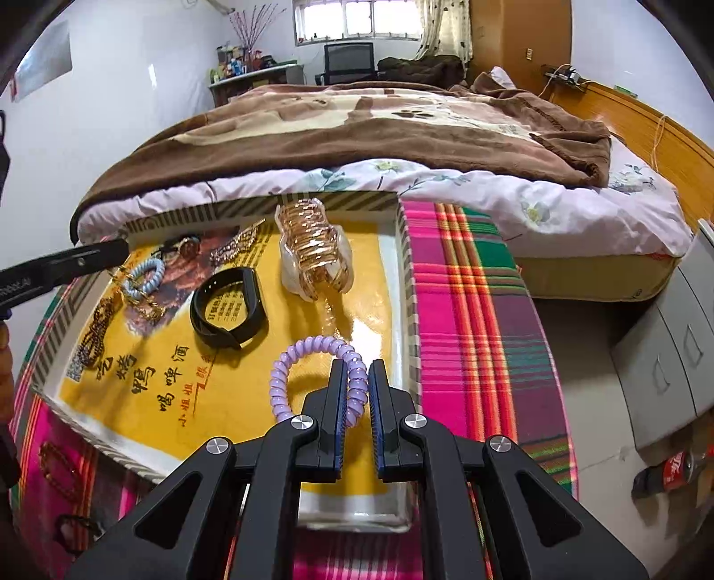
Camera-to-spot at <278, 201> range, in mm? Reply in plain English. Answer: I'd estimate 230 mm.
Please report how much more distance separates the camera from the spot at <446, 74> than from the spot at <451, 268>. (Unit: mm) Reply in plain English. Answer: Roughly 1324 mm farther from the camera.
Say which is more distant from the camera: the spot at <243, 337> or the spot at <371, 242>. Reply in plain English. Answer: Farther: the spot at <371, 242>
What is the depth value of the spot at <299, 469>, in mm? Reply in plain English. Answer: About 62 mm from the camera.
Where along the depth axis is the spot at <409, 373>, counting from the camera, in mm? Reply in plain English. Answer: It's 131 mm away.
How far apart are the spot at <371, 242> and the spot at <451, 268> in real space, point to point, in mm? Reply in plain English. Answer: approx 69 mm
